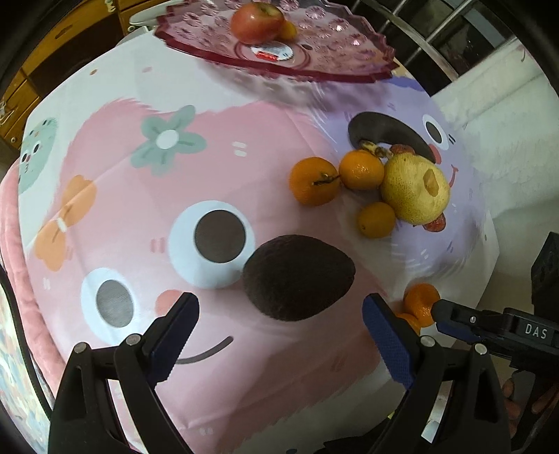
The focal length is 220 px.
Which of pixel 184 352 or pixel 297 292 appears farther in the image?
pixel 184 352

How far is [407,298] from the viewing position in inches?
6.99

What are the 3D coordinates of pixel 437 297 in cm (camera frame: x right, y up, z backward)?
(15.4, -5.8, -16.2)

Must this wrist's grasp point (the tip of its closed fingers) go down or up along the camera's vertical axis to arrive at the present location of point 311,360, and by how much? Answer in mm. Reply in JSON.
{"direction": "down", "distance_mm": 72}

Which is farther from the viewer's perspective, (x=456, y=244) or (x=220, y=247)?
(x=456, y=244)

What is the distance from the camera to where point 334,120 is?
0.200m

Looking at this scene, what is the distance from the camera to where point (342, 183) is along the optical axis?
0.188 metres

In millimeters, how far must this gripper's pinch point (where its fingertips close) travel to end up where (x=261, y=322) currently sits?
46

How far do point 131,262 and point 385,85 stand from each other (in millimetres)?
387

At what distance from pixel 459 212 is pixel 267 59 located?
1.097 feet

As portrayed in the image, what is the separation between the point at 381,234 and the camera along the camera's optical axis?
6.65 inches

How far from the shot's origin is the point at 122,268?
0.463ft

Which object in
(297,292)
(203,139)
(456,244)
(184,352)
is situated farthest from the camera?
(456,244)

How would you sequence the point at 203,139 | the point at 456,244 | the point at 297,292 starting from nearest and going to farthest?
the point at 297,292, the point at 203,139, the point at 456,244

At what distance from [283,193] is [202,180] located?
0.222ft

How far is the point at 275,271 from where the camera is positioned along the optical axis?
11.6 centimetres

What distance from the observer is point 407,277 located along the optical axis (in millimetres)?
195

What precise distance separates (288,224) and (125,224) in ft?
0.454

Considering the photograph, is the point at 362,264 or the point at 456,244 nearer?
the point at 362,264

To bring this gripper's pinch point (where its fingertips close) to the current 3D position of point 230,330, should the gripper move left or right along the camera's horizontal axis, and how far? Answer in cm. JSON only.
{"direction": "left", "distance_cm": 3.8}

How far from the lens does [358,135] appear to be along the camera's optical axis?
16.5 centimetres

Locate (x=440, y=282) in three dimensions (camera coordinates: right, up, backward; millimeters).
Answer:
(200, -55, -207)

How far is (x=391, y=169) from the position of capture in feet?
0.526

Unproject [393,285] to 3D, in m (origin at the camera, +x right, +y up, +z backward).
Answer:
(0.115, -0.048, -0.190)

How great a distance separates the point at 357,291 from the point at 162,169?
201 mm

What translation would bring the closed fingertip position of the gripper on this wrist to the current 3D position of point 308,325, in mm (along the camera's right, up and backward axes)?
(25, -38, -37)

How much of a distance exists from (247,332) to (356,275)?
105 mm
